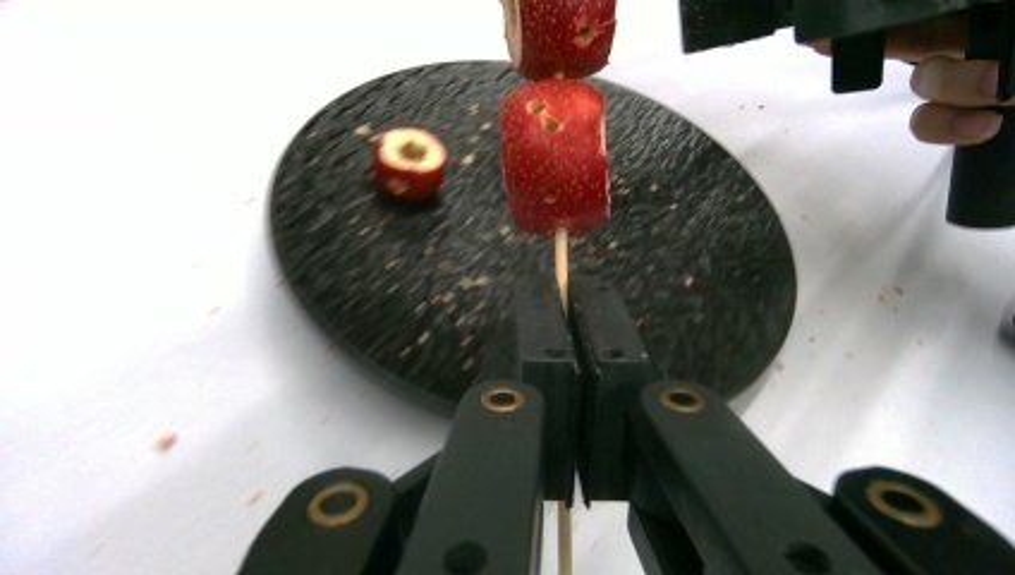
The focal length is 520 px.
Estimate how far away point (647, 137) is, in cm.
26.1
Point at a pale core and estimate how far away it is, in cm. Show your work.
Location: (410, 164)
Opposite edges: (374, 164), (446, 164)
Size in pixels = 446 − 374 = 72 px
True size ≈ 2.8 cm
Distance from the camera = focal length × true size / size in pixels = 520 × 2.8 / 72 = 20.2 cm
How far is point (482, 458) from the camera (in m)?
0.060
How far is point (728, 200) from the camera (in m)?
0.235
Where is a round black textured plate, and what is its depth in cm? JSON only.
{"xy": [669, 276], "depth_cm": 20.9}
